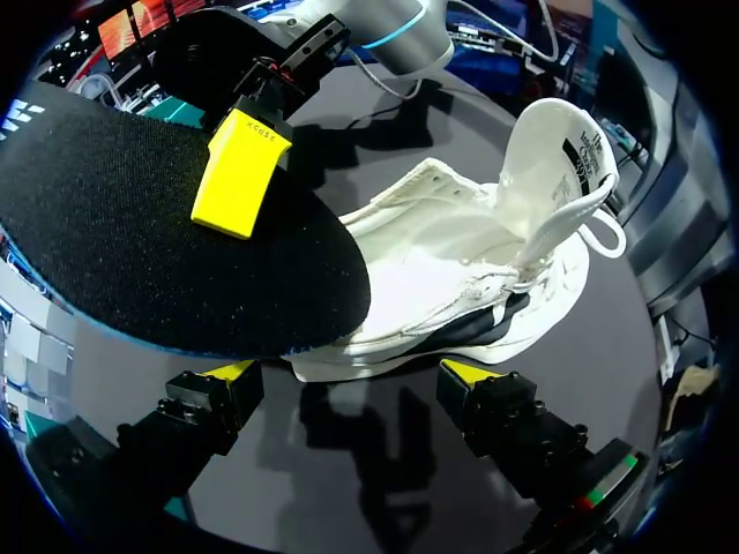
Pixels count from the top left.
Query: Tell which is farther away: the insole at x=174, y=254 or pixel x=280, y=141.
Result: Pixel x=280, y=141.
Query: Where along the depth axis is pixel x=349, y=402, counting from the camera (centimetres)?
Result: 16.9 cm.
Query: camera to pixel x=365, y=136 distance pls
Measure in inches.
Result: 13.2 in.
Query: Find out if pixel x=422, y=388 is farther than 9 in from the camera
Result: Nope.
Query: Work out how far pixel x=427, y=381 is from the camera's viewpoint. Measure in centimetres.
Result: 17.2 cm.
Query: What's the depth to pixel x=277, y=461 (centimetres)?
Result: 14.6 cm.
